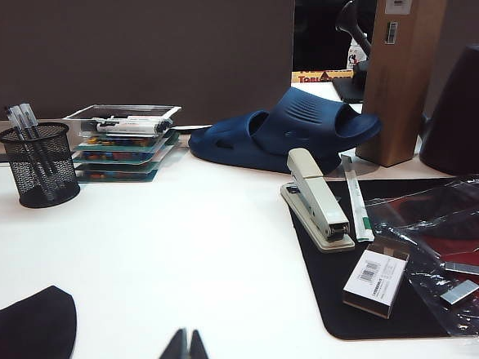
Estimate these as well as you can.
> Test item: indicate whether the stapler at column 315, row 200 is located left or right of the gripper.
right
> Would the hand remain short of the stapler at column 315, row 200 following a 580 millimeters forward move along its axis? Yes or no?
no
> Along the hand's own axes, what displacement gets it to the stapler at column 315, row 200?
right: 106 millimeters, then down: 137 millimeters, then forward: 284 millimeters
